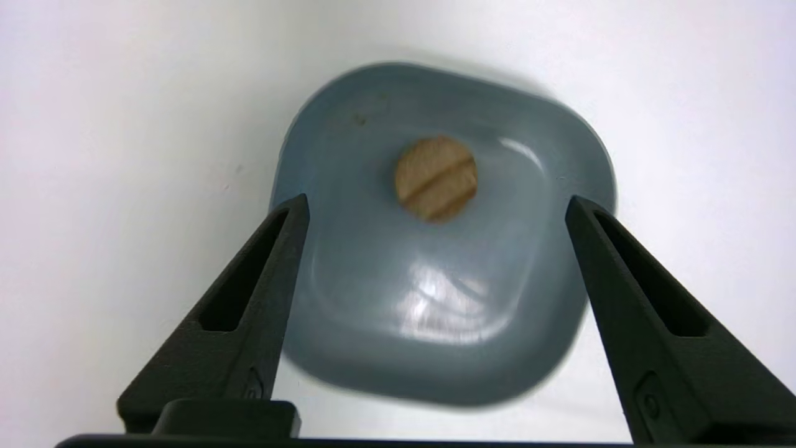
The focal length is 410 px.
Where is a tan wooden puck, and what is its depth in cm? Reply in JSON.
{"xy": [436, 180], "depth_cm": 16.0}
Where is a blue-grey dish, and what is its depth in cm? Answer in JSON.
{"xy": [448, 324], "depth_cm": 19.3}
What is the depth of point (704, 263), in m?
0.201
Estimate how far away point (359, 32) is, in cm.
17.0
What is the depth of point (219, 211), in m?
0.179
